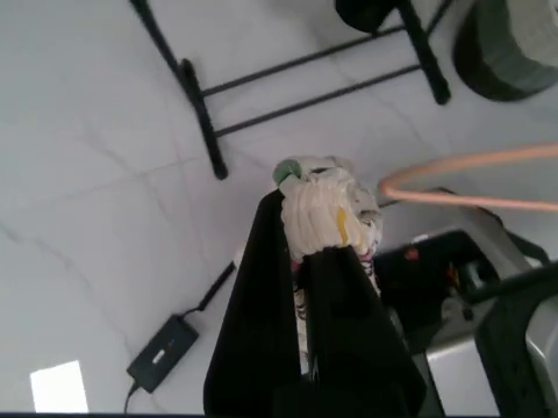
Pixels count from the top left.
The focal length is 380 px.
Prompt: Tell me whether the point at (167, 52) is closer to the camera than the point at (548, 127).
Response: Yes

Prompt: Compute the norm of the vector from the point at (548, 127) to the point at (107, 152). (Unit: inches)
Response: About 53.8 inches

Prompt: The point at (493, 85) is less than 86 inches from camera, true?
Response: Yes

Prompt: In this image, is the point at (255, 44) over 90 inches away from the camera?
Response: No

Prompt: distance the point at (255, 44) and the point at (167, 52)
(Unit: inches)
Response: About 19.1 inches

